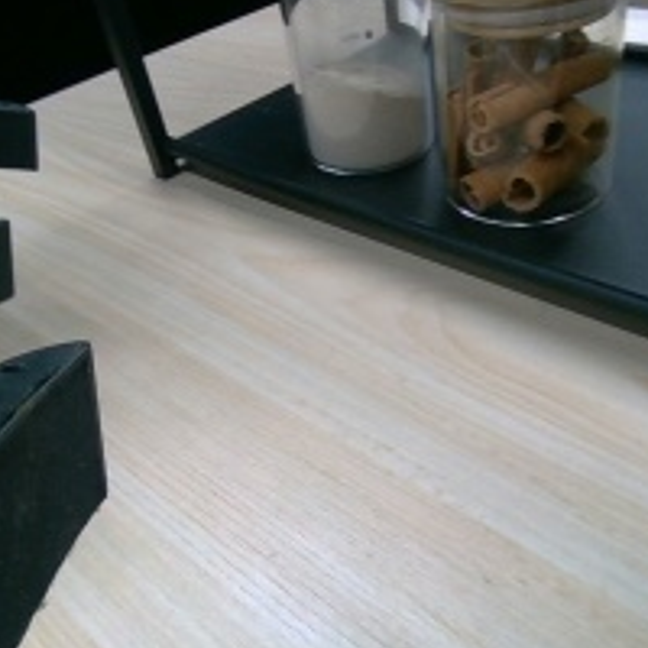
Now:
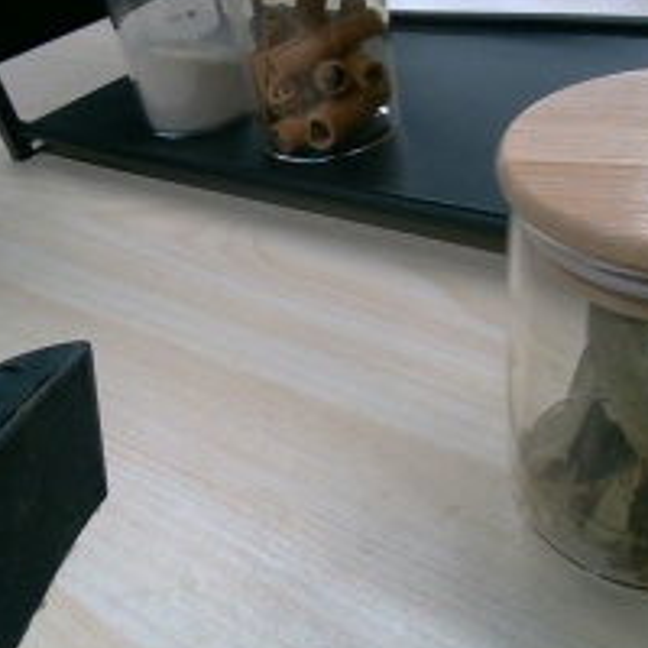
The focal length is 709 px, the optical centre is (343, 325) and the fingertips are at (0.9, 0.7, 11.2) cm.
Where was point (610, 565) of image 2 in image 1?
out of view
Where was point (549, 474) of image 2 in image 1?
out of view
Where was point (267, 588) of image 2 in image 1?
out of view
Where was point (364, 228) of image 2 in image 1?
[578, 319]
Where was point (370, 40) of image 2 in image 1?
[594, 88]
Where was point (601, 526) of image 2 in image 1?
out of view
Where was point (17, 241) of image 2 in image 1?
[165, 282]
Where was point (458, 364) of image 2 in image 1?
out of view
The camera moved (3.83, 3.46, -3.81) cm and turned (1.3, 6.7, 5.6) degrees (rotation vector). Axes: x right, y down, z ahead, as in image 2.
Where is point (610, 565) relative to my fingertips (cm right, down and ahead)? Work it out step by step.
In image 1: out of view, so can't triangulate
Depth: about 14.5 cm
Right of the camera = (x - centre x) * depth / focal length = (610 - 343) * 14.5 / 709 = 5.5 cm
Down from the camera = (y - centre y) * depth / focal length = (565 - 325) * 14.5 / 709 = 4.9 cm
From the fingertips = (right, down, depth) - fingertips = (5.5, 4.9, 14.5) - (0.9, 0.7, 11.2) = (4.6, 4.2, 3.3) cm
Between the fingers? no
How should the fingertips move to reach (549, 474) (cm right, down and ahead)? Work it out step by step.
In image 1: out of view, so can't triangulate
Depth: about 14.0 cm
Right of the camera = (x - centre x) * depth / focal length = (549 - 343) * 14.0 / 709 = 4.1 cm
Down from the camera = (y - centre y) * depth / focal length = (474 - 325) * 14.0 / 709 = 2.9 cm
From the fingertips = (right, down, depth) - fingertips = (4.1, 2.9, 14.0) - (0.9, 0.7, 11.2) = (3.2, 2.2, 2.8) cm
Between the fingers? no
